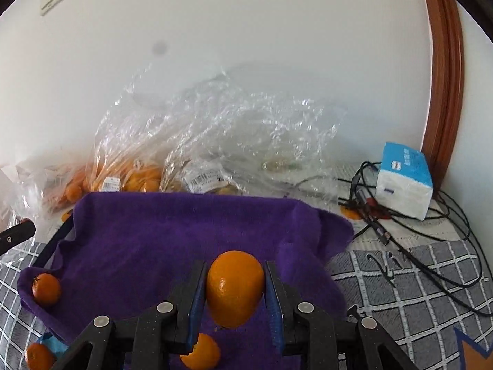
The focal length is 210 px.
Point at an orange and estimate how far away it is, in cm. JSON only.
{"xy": [235, 274], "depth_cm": 9.8}
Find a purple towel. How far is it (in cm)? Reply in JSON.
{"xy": [136, 243], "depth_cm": 24.5}
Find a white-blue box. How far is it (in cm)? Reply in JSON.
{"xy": [404, 184], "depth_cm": 21.7}
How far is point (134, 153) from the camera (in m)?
0.340
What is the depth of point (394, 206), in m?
0.241
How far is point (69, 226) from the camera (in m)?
0.248
